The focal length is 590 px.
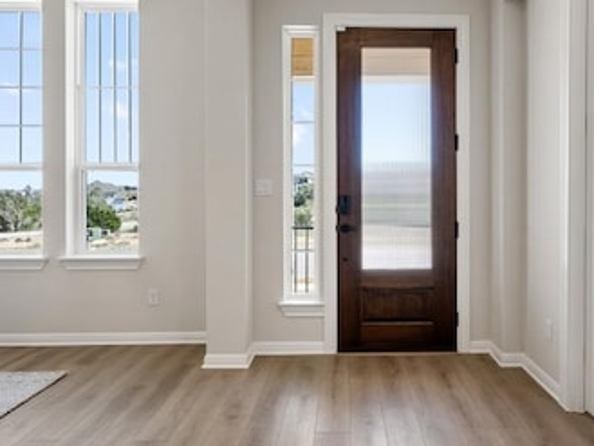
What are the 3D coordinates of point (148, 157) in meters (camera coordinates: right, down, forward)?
(-1.11, -0.50, 4.61)

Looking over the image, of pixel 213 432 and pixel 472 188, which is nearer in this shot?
pixel 213 432

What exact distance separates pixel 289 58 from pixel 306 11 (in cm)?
36

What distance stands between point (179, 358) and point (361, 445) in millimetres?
1892

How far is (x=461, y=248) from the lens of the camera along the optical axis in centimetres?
421

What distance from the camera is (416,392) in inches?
135

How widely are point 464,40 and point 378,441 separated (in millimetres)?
2838

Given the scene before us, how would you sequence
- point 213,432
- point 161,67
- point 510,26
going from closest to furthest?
point 213,432 → point 510,26 → point 161,67

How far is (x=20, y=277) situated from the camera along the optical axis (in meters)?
4.75

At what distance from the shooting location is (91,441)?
2.95 m

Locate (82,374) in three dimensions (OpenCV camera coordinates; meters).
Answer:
(-1.36, 0.96, 4.00)

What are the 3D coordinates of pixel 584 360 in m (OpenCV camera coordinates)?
(1.53, 0.73, 3.04)

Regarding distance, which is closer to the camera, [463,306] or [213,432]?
[213,432]

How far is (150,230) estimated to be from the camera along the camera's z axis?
183 inches

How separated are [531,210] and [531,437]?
154 cm

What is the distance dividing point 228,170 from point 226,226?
14.8 inches

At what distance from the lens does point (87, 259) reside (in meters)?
4.66

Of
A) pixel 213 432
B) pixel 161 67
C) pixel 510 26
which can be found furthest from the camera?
pixel 161 67

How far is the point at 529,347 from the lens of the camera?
3758mm

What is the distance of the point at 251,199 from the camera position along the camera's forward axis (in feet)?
14.1

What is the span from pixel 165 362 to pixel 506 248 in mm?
2467

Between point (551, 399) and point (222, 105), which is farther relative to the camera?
point (222, 105)

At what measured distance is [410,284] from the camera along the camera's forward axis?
4.30 m
